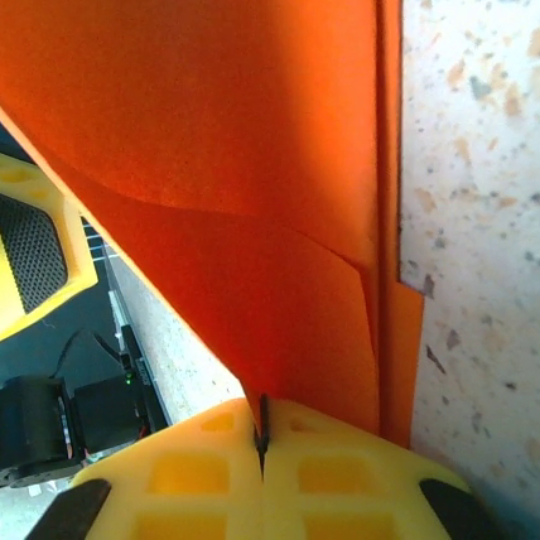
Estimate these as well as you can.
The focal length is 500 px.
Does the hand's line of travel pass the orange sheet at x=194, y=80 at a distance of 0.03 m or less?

No

